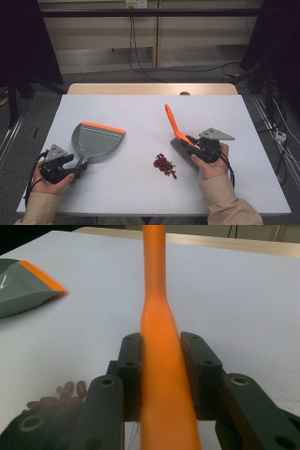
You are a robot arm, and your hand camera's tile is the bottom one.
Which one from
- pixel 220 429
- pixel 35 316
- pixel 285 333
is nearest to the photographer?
pixel 220 429

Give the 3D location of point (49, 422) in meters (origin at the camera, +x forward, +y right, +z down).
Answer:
(0.056, -0.028, 0.024)

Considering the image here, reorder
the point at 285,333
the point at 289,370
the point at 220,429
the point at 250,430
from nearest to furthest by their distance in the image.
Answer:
the point at 250,430 → the point at 220,429 → the point at 289,370 → the point at 285,333

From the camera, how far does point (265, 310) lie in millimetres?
221

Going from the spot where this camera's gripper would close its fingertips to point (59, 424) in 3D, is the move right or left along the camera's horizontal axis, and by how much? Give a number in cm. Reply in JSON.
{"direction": "left", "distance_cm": 3.1}

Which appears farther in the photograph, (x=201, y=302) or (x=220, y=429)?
(x=201, y=302)

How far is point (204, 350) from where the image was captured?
0.287ft

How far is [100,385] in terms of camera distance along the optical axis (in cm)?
6.9

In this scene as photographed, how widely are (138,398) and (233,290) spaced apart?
0.708 ft

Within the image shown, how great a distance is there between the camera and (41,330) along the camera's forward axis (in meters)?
0.238

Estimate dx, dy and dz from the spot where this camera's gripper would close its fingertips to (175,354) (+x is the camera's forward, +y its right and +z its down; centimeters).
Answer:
(-1.7, 0.7, 0.1)

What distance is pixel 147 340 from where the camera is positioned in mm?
110

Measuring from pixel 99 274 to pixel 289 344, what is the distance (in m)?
0.270

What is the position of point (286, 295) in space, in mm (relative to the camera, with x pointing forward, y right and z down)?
(234, 154, -48)

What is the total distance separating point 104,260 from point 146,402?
1.079ft

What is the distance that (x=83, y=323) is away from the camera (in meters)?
0.238

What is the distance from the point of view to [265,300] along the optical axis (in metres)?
0.231

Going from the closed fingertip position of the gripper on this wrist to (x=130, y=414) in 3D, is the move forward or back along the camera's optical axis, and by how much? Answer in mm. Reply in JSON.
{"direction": "back", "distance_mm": 34}

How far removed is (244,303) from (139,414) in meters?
0.200

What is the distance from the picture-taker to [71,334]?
8.88 inches

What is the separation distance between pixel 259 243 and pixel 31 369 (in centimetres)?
42.0

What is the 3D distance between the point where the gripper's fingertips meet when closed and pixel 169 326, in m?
0.016

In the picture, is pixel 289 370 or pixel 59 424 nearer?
pixel 59 424

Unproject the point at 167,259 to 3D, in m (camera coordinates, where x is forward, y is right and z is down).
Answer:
(0.329, 0.028, -0.125)

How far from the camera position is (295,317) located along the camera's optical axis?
208mm

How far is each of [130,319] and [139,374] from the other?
0.157 metres
